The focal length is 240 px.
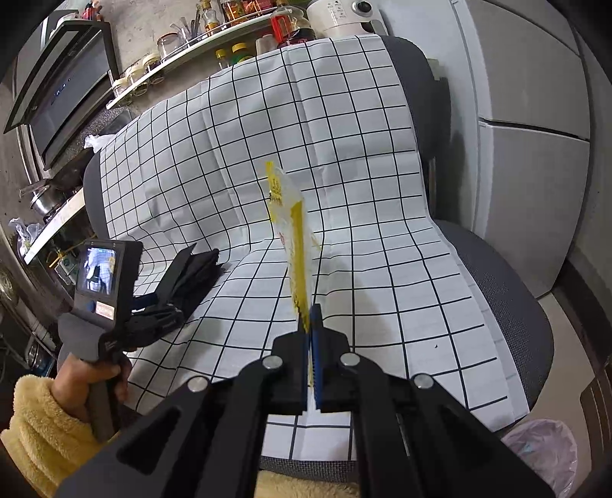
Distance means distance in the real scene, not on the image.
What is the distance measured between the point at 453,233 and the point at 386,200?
12.6 centimetres

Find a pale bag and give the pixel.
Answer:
(539, 448)

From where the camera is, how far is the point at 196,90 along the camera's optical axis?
0.317 metres

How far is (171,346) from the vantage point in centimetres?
25.5

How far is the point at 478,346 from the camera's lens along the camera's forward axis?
0.160 m

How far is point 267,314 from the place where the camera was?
0.884ft

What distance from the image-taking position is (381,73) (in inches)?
11.17

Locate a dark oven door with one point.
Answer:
[65,96]

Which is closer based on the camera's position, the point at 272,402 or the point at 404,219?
the point at 272,402

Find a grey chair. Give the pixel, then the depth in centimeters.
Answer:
(493,268), 22.2 centimeters

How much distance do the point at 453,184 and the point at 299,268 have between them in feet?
1.822

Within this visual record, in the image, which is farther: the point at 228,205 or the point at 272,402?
the point at 228,205

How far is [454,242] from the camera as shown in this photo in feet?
0.928

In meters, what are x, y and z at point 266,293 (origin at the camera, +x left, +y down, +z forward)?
(0.051, 0.046, 0.302)

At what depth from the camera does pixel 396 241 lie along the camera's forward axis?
1.088 ft

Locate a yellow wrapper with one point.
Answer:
[293,234]

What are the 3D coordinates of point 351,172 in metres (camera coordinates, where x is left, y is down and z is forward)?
(-0.076, -0.141, 0.364)

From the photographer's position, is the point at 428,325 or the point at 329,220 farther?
the point at 329,220

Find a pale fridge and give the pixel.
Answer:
[528, 126]

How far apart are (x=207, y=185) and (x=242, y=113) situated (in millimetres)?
143

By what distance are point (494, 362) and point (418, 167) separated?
1.020 ft

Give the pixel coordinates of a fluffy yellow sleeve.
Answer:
(42,433)

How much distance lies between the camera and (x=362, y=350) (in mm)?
201
